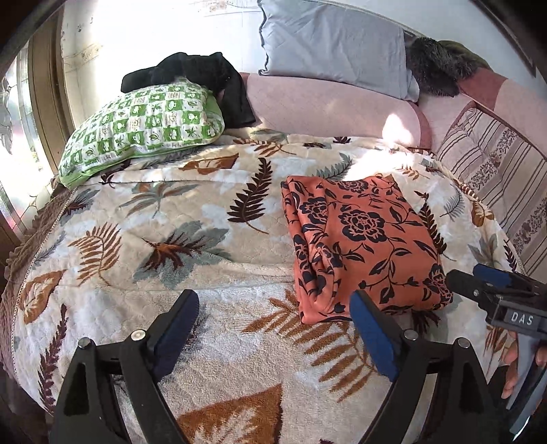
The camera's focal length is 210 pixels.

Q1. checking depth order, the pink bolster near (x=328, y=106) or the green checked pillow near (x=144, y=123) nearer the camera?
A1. The green checked pillow.

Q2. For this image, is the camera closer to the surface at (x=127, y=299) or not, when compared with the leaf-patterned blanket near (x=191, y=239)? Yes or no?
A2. Yes.

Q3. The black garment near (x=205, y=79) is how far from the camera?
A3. 48 centimeters.

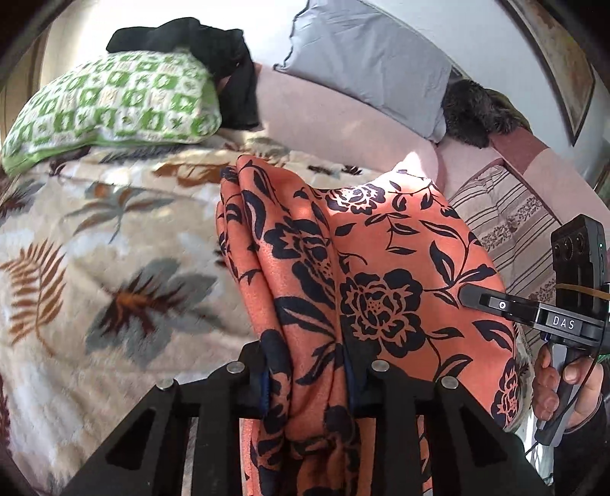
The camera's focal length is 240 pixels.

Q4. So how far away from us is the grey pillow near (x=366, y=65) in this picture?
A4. 49 centimeters.

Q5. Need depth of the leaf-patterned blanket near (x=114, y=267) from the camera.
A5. 20 centimeters.

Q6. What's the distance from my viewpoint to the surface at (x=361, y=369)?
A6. 8 centimeters.

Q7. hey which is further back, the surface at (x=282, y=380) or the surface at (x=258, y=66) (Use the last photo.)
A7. The surface at (x=258, y=66).

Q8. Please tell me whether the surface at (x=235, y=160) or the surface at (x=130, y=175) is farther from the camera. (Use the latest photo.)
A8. The surface at (x=235, y=160).

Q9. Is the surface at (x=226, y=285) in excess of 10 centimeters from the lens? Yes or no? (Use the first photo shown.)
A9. Yes.

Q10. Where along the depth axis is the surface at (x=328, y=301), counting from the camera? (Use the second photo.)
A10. 10 centimeters.

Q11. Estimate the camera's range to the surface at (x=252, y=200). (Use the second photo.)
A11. 11 centimeters.

